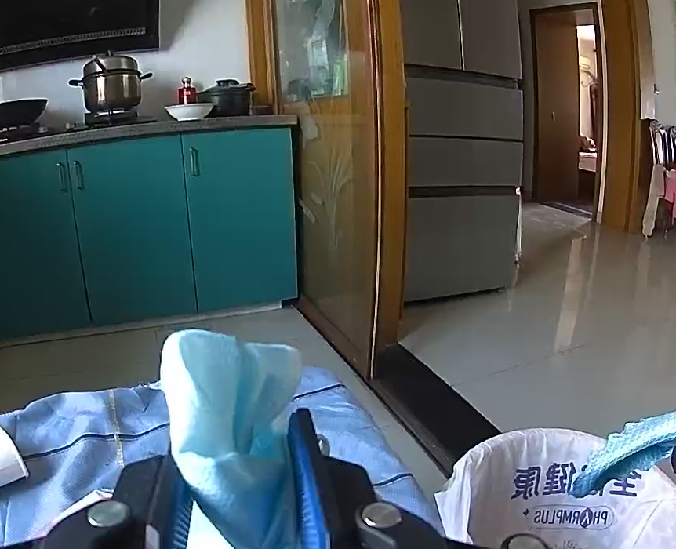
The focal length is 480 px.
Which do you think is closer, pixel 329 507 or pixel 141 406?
pixel 329 507

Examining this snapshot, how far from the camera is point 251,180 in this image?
1777 mm

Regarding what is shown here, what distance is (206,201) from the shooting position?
1.728 metres

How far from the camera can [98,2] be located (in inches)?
63.05

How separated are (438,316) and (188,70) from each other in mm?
1557

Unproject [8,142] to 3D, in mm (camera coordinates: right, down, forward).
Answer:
(-1122, -491, 1354)

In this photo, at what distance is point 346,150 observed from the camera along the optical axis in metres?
1.470

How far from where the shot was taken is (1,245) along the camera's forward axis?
143.3 cm

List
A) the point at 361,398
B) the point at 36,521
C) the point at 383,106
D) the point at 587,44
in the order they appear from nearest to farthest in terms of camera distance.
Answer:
the point at 36,521
the point at 383,106
the point at 361,398
the point at 587,44

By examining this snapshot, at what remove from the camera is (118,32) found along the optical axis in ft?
5.765

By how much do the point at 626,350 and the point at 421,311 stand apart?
920 millimetres

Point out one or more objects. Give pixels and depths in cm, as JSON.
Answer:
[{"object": "limp face mask", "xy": [234, 436], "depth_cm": 9.6}]

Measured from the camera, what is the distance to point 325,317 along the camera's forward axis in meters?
1.785

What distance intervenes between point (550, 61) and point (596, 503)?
5069 mm

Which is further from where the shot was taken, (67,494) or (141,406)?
(141,406)

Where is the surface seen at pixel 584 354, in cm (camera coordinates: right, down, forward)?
(98.0, 28.7, 169.8)

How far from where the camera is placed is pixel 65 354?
1527 mm

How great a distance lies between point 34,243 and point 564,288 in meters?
2.466
